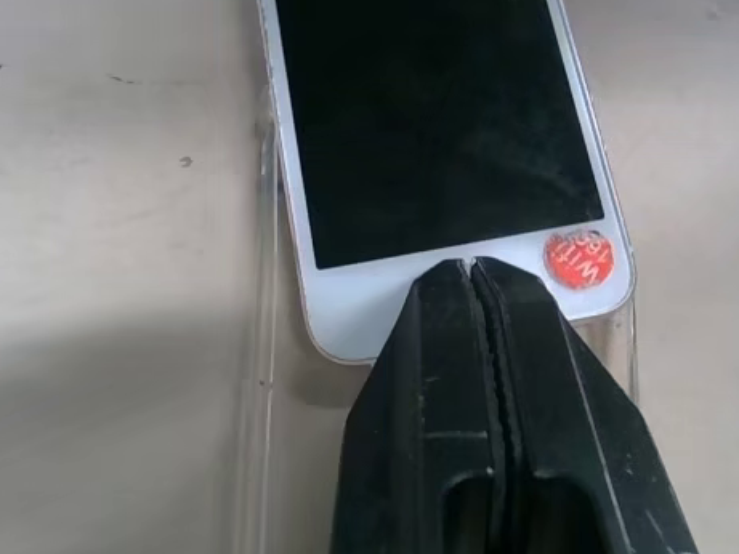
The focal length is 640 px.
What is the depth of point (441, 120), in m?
0.110
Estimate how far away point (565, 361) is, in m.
0.070
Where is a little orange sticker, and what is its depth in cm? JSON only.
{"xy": [581, 260], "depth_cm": 10.4}
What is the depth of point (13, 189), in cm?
10.8
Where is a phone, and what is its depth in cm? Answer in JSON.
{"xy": [425, 77], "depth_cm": 11.3}
